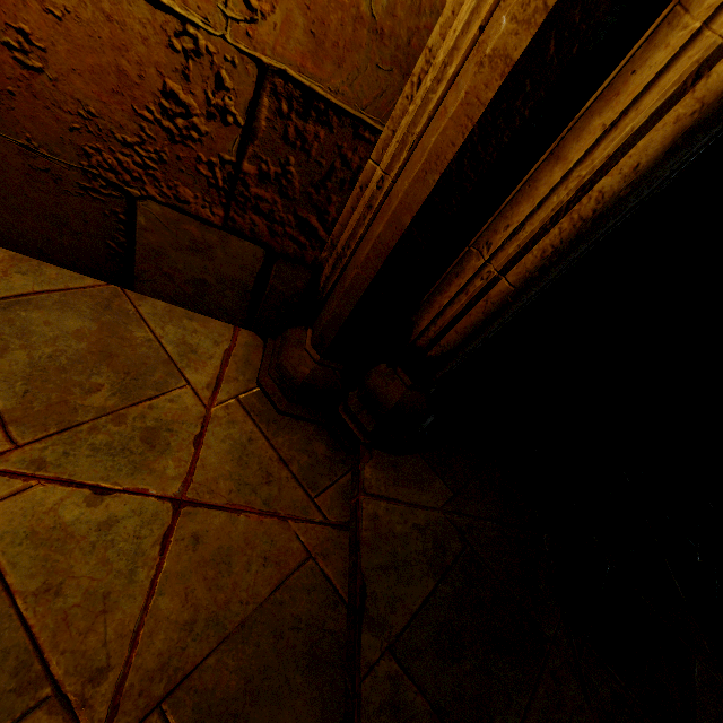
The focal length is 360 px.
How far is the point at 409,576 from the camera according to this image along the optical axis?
1496 millimetres

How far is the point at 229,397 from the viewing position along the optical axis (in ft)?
5.56

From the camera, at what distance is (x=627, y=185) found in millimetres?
964

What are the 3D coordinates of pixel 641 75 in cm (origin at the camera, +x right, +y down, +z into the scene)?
(68, -70, 88)

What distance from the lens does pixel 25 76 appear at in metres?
1.13

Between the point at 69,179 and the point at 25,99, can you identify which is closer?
the point at 25,99

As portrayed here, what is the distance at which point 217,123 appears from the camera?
4.01 ft

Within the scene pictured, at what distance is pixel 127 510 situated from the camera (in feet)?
4.15

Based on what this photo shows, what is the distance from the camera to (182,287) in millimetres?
1757

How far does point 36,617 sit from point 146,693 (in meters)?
0.38

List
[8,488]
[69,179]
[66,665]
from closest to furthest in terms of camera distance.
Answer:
[66,665]
[8,488]
[69,179]

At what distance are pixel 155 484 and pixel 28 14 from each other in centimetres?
149

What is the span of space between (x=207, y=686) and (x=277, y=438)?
86 centimetres

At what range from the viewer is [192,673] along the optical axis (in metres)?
1.11

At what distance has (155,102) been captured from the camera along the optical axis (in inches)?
46.4

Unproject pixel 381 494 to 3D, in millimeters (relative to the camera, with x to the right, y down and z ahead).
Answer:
(91, 609, 1658)

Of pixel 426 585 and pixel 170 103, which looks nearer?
pixel 170 103

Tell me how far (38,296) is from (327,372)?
1276 mm

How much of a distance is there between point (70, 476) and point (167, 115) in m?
1.27

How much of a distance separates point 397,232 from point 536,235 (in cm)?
44

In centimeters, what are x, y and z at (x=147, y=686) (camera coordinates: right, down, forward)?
(-62, 94, 105)

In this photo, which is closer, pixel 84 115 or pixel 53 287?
pixel 84 115

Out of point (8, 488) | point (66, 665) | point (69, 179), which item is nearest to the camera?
point (66, 665)
